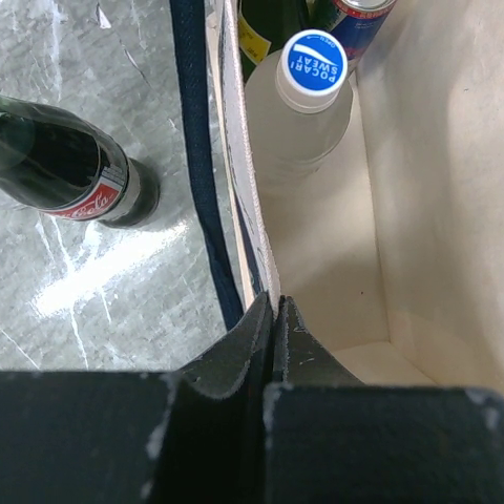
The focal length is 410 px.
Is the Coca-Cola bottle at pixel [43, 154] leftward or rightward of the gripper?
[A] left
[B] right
[A] left
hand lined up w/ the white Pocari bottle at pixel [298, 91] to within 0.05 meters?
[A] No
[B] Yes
[B] Yes
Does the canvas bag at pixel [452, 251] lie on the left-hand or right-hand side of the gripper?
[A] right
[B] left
[A] right
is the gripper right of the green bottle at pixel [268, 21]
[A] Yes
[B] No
[A] Yes
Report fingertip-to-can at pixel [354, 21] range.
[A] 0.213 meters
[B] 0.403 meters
[A] 0.213 meters
